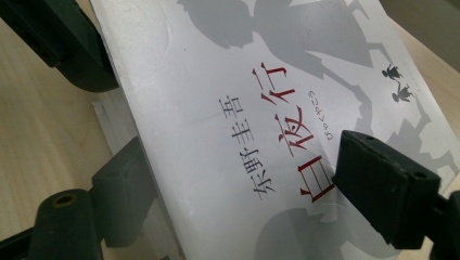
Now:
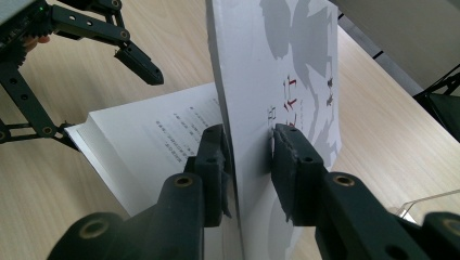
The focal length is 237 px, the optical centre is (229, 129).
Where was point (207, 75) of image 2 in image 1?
hidden
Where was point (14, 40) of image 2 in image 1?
out of view
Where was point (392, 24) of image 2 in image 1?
hidden
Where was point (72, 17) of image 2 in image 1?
out of view
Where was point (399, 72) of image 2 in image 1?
hidden
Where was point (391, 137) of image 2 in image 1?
out of view
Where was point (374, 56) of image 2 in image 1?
hidden
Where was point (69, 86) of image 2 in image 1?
hidden
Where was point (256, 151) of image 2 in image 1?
moved
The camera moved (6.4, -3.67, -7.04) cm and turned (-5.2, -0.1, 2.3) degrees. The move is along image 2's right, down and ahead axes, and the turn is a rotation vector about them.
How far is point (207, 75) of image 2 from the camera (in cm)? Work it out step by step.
Match in image 1: hidden, so can't triangulate
Depth ≈ 30.4 cm
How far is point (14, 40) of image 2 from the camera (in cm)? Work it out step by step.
Match in image 1: out of view, so can't triangulate
Depth ≈ 13.8 cm
